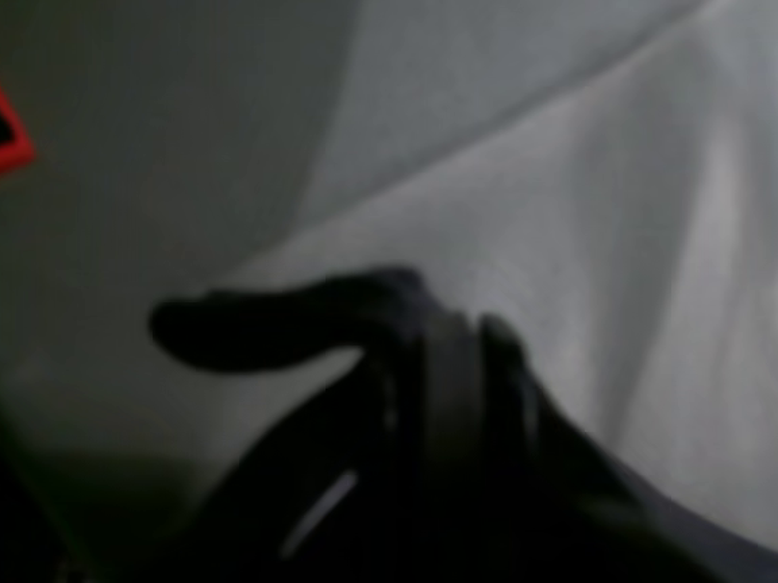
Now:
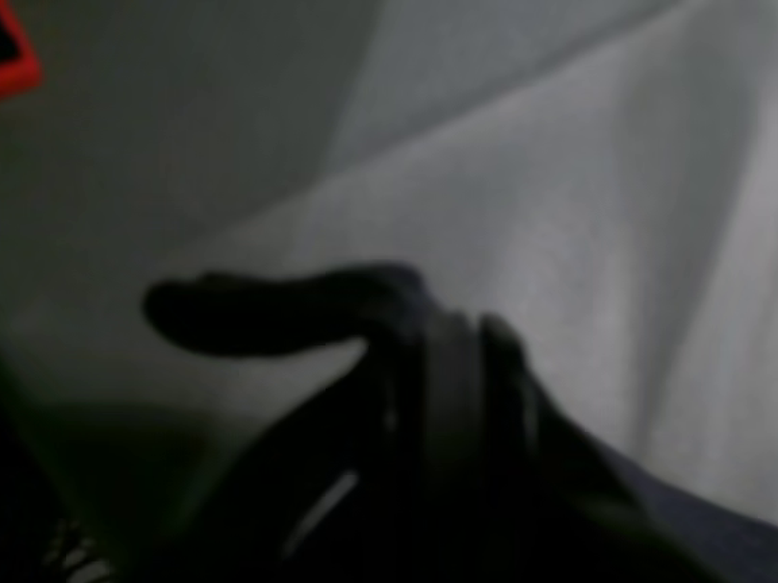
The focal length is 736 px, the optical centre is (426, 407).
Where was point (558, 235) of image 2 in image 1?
[518, 277]
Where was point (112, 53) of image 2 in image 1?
[98, 129]
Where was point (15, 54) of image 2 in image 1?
[10, 137]
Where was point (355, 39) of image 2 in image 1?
[323, 105]
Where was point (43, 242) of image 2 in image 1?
[37, 303]
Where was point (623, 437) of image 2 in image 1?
hidden
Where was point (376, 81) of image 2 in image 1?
[342, 143]
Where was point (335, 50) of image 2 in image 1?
[304, 116]
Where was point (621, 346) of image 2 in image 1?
[582, 378]
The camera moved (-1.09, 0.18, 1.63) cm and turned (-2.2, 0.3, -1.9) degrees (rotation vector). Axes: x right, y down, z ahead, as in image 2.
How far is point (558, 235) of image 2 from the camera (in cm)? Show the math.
Same point in image 1: (518, 277)
Lens distortion: small
Without the rotation = (518, 277) rotated by (2.2, -0.3, 1.9) degrees = (520, 251)
Disparity in x = 520 - 558 = -38 px
Pixels from centre = 520 - 426 = 94 px
Depth = (focal length · move right - pixels from centre · move ahead) / disparity = (736 · (-1.09) - 94 · 1.63) / (-38) = (-802.24 - 153.22) / (-38) = -955.46 / (-38) = 25.1 cm
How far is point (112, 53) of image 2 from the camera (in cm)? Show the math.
Same point in image 1: (98, 129)
Lens distortion: small
Without the rotation = (98, 129) rotated by (2.2, -0.3, 1.9) degrees = (98, 84)
Disparity in y = 84 - 53 = 31 px
Pixels from centre = 84 - 407 = -323 px
Depth = (focal length · move down - pixels from centre · move ahead) / disparity = (736 · 0.18 - (-323) · 1.63) / 31 = (132.48 - (-526.49)) / 31 = 658.97 / 31 = 21.3 cm
